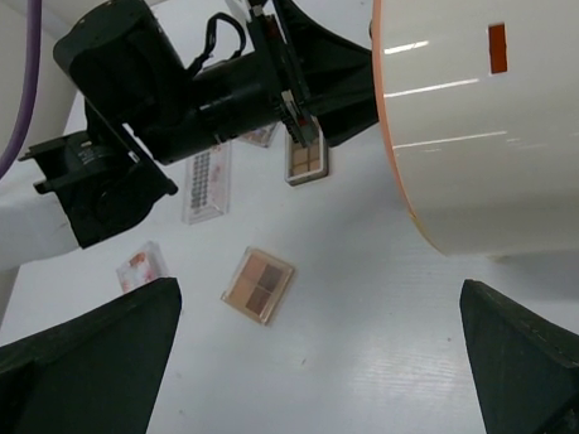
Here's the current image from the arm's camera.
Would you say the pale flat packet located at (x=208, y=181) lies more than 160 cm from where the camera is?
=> No.
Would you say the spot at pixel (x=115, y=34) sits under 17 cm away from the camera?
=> No.
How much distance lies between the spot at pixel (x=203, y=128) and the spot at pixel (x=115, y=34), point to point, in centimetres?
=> 8.6 cm.
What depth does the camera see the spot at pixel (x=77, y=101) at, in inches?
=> 35.8 in.
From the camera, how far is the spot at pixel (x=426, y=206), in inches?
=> 10.5 in.
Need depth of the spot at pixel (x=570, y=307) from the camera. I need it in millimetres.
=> 368 mm.
